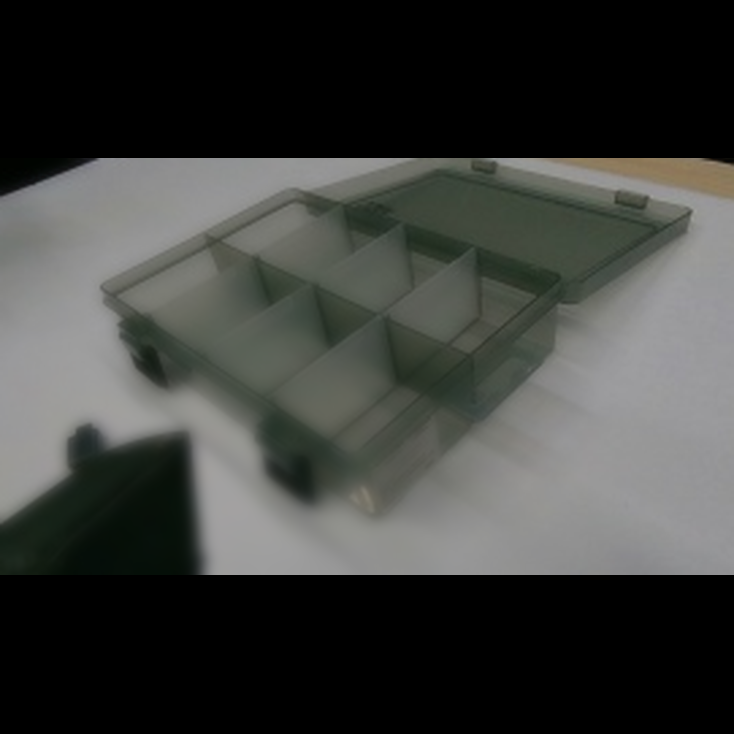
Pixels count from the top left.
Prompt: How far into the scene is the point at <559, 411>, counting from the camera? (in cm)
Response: 24.8

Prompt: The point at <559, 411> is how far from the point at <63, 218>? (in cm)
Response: 45.8

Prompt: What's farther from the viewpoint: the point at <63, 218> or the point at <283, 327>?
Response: point at <63, 218>

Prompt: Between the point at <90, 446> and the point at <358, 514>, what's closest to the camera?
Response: point at <358, 514>

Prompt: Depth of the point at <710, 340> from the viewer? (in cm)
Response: 26.1

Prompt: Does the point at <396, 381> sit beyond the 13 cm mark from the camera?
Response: yes

